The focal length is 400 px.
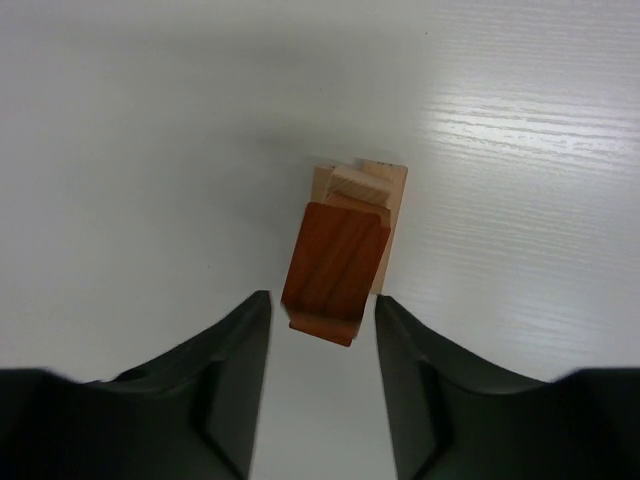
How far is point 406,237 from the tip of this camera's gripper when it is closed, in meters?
0.10

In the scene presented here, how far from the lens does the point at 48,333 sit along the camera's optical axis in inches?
11.99

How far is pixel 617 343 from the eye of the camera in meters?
0.23

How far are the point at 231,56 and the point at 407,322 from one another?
0.18m

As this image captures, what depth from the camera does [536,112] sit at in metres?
0.20

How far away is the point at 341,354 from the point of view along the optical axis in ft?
0.87

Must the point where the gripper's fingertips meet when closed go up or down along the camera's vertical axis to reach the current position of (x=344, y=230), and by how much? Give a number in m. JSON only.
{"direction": "up", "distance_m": 0.026}

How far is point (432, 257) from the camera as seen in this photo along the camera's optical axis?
9.13 inches

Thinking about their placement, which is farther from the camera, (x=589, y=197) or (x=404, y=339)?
(x=589, y=197)

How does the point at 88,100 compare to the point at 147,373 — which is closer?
the point at 147,373

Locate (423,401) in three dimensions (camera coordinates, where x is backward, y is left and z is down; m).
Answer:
(-0.074, -0.018, 0.030)

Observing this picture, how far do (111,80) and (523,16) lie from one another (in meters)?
0.23

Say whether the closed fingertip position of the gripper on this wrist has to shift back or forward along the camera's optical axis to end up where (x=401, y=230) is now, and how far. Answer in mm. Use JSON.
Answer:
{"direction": "forward", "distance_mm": 81}

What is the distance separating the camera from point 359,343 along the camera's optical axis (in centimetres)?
25.9

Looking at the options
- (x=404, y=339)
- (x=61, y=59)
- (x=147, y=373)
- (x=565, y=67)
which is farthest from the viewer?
(x=61, y=59)

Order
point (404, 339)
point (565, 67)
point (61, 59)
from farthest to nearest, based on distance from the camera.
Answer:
1. point (61, 59)
2. point (565, 67)
3. point (404, 339)

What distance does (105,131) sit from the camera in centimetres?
24.2

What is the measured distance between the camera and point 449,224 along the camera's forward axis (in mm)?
224

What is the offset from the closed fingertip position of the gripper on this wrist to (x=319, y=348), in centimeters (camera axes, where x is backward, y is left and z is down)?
(-11.7, 0.2, 4.8)

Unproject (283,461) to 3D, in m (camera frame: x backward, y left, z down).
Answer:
(-0.305, 0.034, 0.169)

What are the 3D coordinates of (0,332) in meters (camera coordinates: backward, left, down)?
(-0.314, 0.263, 0.071)

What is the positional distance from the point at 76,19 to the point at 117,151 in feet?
0.25

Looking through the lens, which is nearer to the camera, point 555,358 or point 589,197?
point 589,197

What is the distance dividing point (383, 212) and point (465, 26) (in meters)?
0.10

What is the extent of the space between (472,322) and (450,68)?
0.15 m

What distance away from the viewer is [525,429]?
0.142 feet

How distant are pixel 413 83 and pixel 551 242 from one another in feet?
0.38
